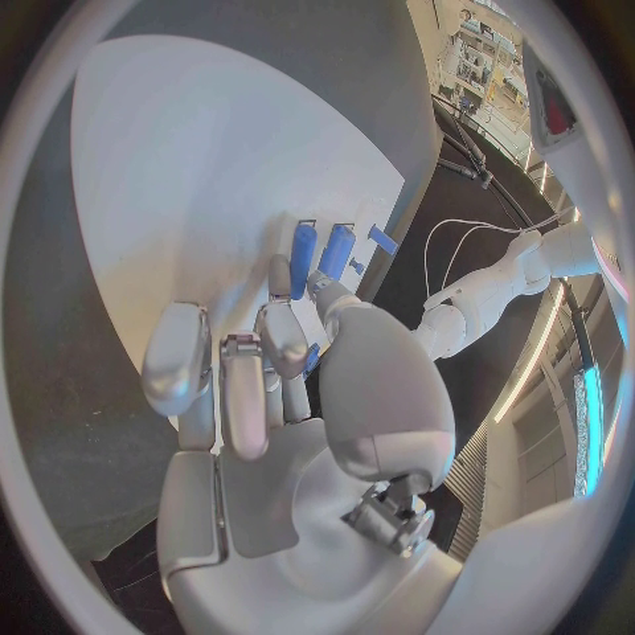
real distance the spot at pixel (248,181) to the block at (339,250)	8.9 centimeters
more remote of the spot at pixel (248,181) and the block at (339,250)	the block at (339,250)
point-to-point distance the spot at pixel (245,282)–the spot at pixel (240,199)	4.8 centimeters
